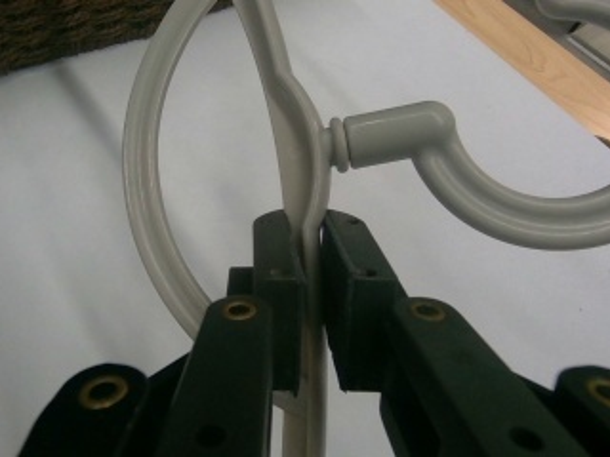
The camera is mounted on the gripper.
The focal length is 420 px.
(1) Where in the image do you see a hook, and how far from the camera (in mm)?
Solution: [523, 221], 94 millimeters
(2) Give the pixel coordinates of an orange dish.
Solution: I don't see an orange dish.
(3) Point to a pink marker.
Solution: I can't tell, because I don't see any pink marker.
